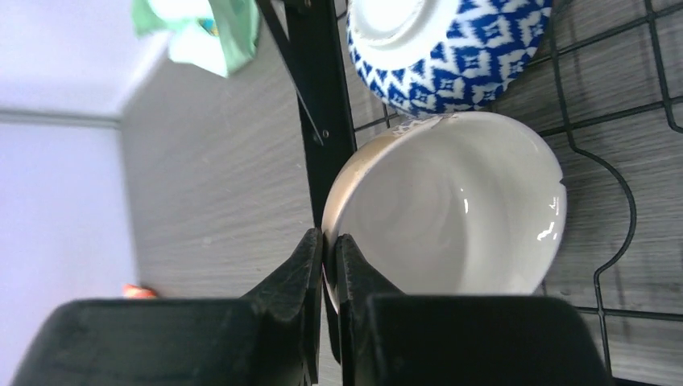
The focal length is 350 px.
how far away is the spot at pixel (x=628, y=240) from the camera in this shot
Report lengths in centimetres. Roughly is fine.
17 cm.

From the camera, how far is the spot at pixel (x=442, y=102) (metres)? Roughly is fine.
0.19 m.

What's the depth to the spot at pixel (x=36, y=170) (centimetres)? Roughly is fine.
79 cm.

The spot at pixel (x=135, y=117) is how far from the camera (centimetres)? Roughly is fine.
74 cm.

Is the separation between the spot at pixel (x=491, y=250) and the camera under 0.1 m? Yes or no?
No.

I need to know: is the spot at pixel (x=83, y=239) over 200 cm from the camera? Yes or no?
No.

